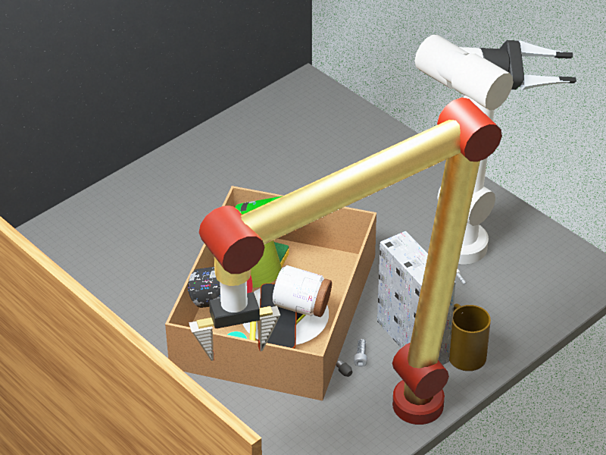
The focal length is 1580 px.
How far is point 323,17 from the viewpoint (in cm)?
531.8

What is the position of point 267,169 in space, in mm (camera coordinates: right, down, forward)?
(-76, -125, 3400)

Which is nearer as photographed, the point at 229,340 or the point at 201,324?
the point at 201,324

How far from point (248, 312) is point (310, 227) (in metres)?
0.746

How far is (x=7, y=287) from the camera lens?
2.853 metres

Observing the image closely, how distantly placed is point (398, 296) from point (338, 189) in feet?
1.893

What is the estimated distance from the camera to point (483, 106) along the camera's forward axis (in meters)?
2.928

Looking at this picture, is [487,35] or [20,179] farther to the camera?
[487,35]

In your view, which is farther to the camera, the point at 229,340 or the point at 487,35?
the point at 487,35

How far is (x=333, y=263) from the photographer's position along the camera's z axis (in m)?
3.180

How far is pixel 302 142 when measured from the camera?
11.370 ft

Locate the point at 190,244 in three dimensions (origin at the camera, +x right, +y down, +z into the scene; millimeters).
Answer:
(-230, 35, 3228)

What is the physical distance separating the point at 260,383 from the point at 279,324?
13.4 cm

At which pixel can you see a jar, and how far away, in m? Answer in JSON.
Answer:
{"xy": [301, 291], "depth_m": 2.965}

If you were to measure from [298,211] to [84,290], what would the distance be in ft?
1.494

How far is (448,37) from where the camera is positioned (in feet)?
17.153

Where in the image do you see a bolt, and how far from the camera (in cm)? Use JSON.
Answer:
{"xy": [360, 354], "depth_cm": 296.6}

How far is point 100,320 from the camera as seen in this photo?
102.43 inches

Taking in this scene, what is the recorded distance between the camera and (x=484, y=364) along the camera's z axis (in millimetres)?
2979
